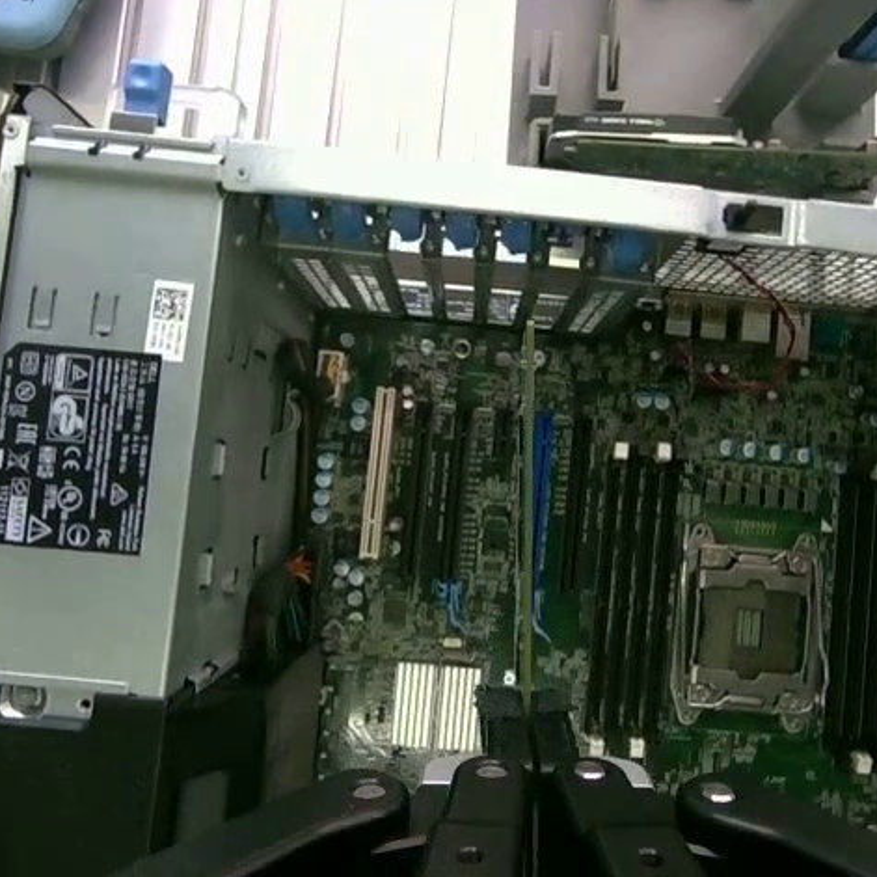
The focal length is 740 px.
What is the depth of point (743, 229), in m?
0.239
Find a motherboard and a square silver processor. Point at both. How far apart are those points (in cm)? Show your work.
Motherboard: pixel (715, 447), depth ≈ 38.2 cm
Square silver processor: pixel (747, 602), depth ≈ 37.7 cm
Difference across the image ≈ 8.1 cm
Depth difference = 38.2 - 37.7 = 0.5 cm
Total distance = √(difference across the image² + depth difference²) = √(8.1² + 0.5²) = 8.1 cm
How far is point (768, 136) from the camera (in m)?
0.413
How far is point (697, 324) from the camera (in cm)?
37.8
